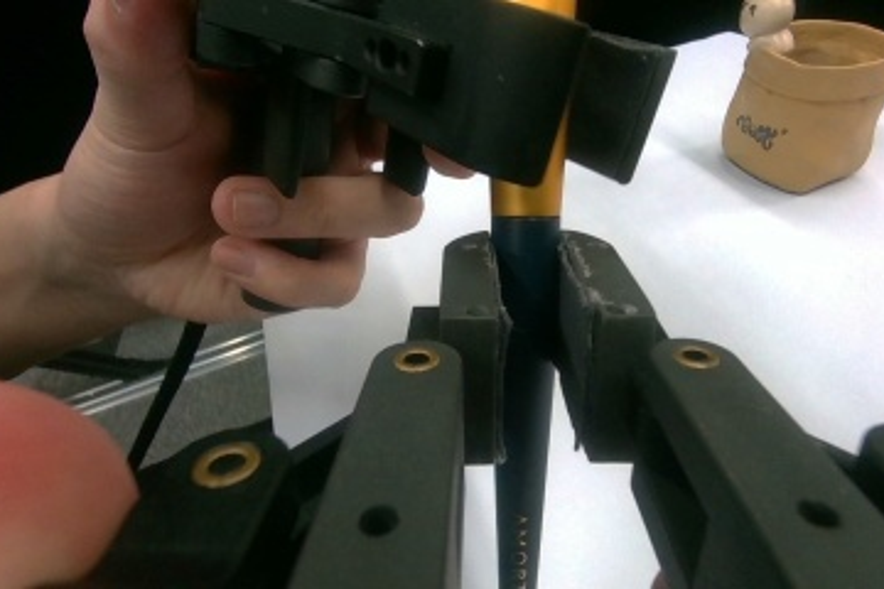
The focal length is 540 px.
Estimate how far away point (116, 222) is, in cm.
16.6
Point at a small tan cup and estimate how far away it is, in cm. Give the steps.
Position in the image: (814, 92)
Opposite edges: (742, 78), (876, 126)
Apparent size = √((876 - 742)² + (126 - 78)²) = 142 px
True size ≈ 7.7 cm
Depth = focal length · true size / apparent size = 540 · 7.7 / 142 = 29.3 cm
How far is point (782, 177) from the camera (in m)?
0.320
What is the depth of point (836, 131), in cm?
29.5
